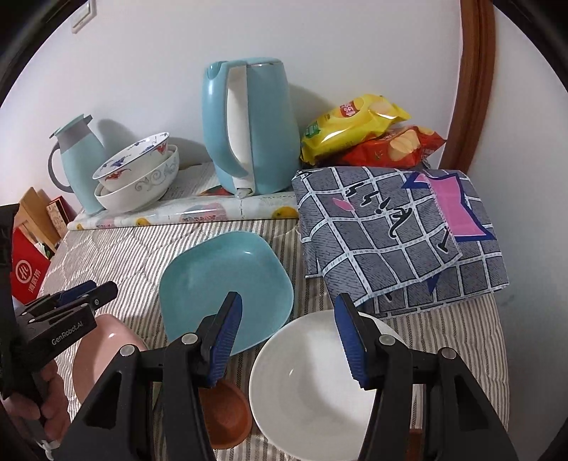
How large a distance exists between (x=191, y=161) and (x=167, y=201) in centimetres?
14.8

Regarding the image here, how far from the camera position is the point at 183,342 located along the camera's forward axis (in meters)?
0.070

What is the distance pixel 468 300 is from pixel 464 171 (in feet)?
1.123

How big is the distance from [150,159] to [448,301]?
48.2cm

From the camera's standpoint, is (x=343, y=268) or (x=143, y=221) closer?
(x=343, y=268)

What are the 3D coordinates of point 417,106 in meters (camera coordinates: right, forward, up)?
(0.264, 0.326, 0.277)

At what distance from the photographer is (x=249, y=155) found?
27.0 cm

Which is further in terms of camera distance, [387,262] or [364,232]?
[364,232]

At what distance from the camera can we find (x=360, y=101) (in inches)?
11.43

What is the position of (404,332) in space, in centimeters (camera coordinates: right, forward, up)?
(12.1, 19.1, -9.6)

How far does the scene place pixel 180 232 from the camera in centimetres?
30.8

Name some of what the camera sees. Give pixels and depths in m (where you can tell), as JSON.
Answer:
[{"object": "small brown bowl", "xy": [224, 415], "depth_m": 0.151}, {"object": "pink bowl", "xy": [103, 351]}, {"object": "teal plate", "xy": [224, 284], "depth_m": 0.240}, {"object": "folded checked cloth", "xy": [398, 234], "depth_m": 0.224}, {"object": "white bowl", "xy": [309, 383], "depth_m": 0.161}, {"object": "blue kettle", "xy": [249, 131], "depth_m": 0.251}]

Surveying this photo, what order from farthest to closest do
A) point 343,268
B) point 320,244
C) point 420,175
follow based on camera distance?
point 420,175, point 320,244, point 343,268

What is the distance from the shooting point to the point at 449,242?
20.8 cm

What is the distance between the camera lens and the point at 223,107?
0.187 meters

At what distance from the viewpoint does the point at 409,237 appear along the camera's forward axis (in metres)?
0.222

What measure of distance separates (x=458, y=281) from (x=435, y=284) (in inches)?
1.31

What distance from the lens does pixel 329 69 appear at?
0.297 m
